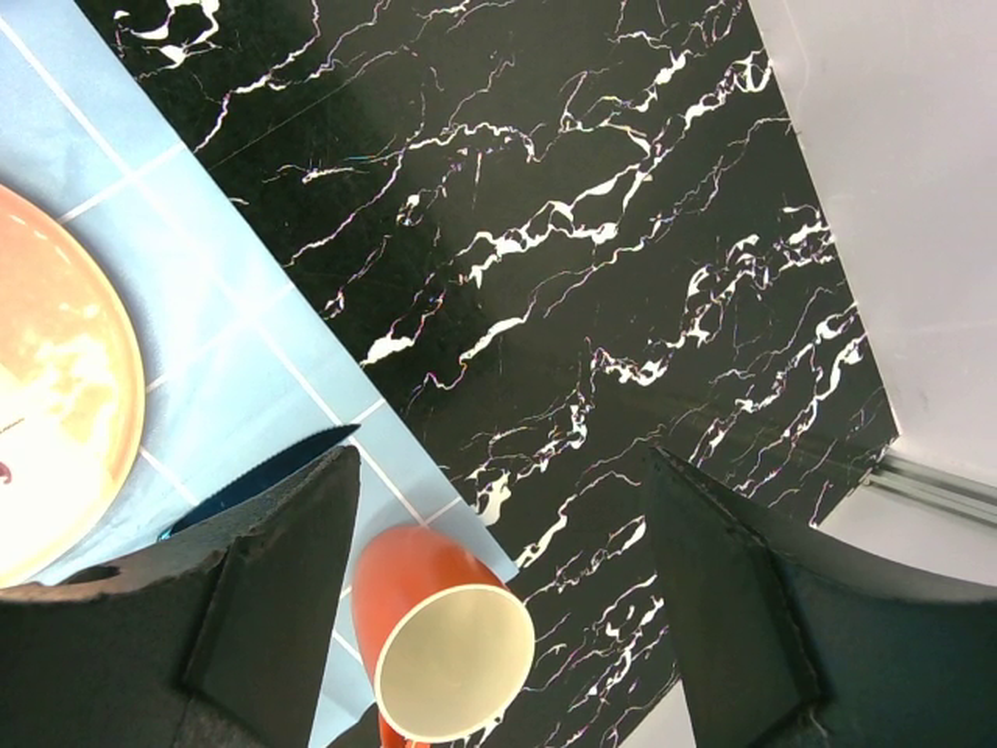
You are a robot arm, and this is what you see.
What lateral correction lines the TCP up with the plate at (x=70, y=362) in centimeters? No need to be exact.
left 20
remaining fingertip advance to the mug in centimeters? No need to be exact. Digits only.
3
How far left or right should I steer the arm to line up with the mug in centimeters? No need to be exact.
left 3
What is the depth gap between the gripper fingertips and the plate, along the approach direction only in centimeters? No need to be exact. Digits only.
11
